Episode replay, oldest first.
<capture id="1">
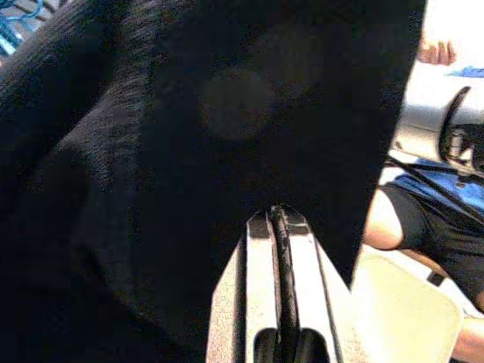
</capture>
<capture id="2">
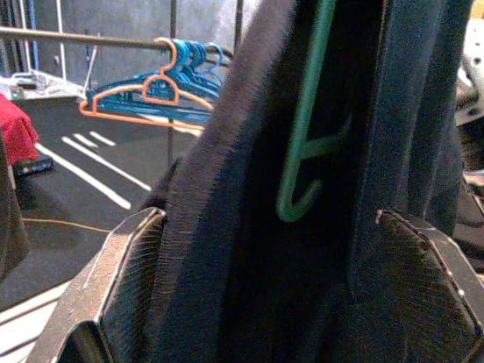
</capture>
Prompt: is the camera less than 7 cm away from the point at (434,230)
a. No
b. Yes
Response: a

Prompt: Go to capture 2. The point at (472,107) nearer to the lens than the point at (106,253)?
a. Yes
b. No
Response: b

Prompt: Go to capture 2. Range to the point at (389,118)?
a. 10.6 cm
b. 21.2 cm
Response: a

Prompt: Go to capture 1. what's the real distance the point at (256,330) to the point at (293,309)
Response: 0.9 cm

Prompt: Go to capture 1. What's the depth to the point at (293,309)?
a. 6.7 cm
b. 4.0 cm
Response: a

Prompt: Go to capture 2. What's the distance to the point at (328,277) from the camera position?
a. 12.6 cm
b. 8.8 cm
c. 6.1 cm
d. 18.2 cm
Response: a

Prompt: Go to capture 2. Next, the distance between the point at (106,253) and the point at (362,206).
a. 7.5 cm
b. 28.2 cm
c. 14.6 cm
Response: a

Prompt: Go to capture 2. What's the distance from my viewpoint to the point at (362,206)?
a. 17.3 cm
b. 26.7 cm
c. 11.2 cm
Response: c

